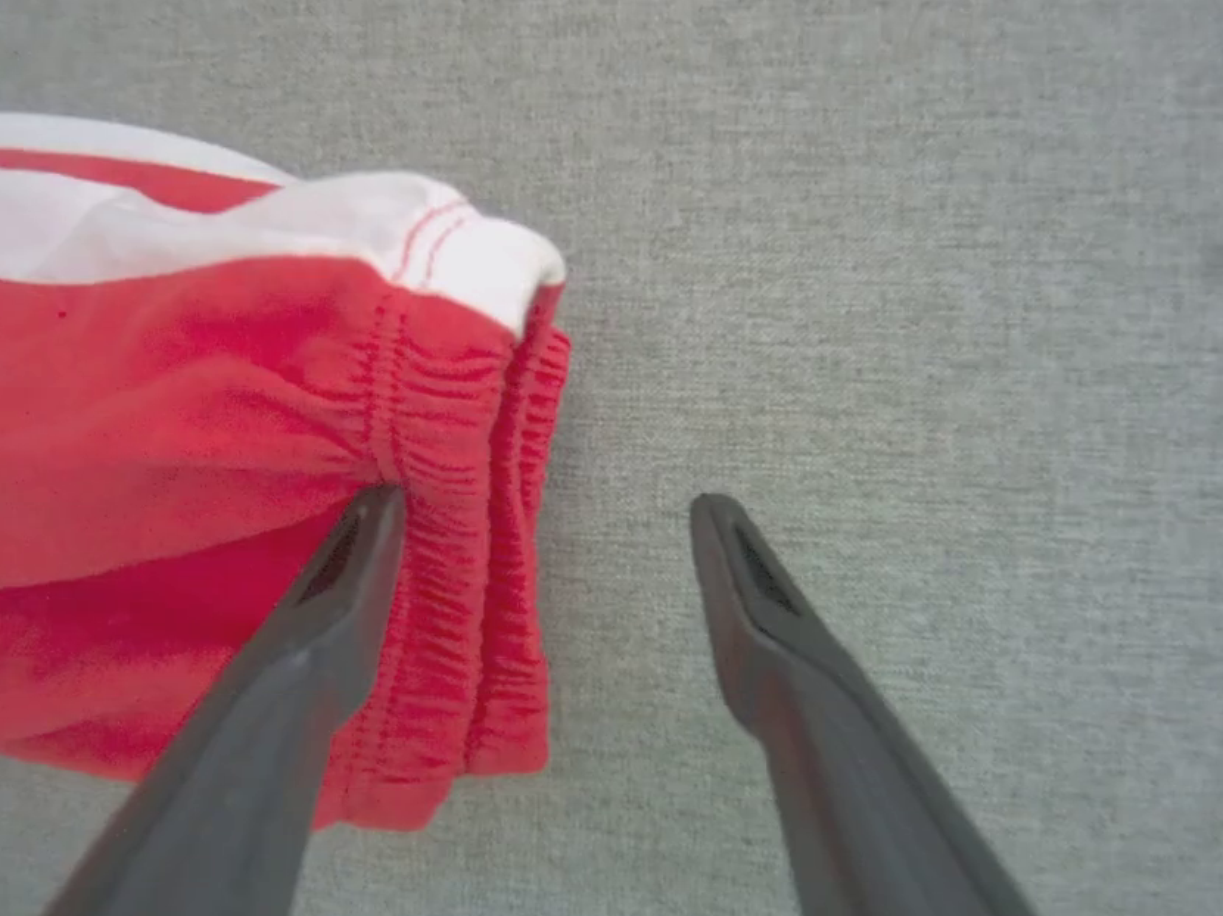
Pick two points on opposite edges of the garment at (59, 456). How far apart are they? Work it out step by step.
Physical span: about 13.6 cm
Edges: (42, 760), (78, 120)
Span in the image = sqrt((78 - 42)^2 + (760 - 120)^2) = 641 px
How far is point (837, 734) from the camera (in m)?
0.068
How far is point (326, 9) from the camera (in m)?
0.152
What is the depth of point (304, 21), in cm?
15.3
